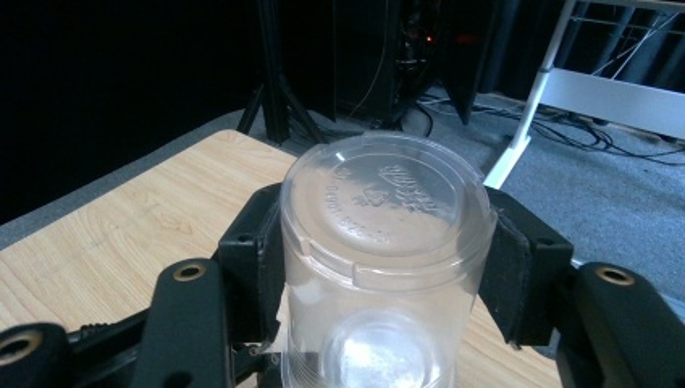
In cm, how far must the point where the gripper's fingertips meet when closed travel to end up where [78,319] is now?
37.5

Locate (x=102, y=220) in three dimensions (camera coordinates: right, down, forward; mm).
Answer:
(-308, 35, 448)

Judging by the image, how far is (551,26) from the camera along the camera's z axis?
168.4 cm

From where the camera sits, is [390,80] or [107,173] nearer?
[107,173]

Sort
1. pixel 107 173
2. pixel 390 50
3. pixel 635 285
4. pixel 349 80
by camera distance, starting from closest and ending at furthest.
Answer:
pixel 635 285, pixel 107 173, pixel 390 50, pixel 349 80

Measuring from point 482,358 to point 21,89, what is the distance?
133.5cm

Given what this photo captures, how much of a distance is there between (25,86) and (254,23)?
739mm

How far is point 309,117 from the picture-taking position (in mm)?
1519

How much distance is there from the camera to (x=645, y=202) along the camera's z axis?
1.36 m

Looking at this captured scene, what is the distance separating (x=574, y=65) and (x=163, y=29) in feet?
5.88

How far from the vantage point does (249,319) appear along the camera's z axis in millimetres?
76

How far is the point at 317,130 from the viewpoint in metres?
1.53

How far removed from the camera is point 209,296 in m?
0.06

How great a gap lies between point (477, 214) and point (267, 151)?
1.693 feet

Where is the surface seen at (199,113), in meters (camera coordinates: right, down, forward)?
(-0.602, -0.335, 1.482)

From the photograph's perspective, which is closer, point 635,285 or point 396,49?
point 635,285

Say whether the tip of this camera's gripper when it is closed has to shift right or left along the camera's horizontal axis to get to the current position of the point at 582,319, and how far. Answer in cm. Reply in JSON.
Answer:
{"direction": "right", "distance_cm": 3.5}

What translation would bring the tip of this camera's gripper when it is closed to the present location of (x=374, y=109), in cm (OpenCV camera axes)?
(13.9, -39.4, 150.8)

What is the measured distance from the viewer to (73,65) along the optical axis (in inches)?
42.45

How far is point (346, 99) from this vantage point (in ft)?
5.27

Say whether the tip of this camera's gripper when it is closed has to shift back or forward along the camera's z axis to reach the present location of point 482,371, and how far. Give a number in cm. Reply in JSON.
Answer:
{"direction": "forward", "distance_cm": 19.6}

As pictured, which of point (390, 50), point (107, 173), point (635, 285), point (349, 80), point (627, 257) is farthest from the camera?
point (349, 80)

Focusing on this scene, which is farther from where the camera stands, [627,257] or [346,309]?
[627,257]

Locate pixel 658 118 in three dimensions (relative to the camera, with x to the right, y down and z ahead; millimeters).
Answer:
(1136, -267, 1253)

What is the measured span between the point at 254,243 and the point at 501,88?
223.4 centimetres

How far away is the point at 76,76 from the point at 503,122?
6.025ft

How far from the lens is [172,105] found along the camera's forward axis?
136.9 cm
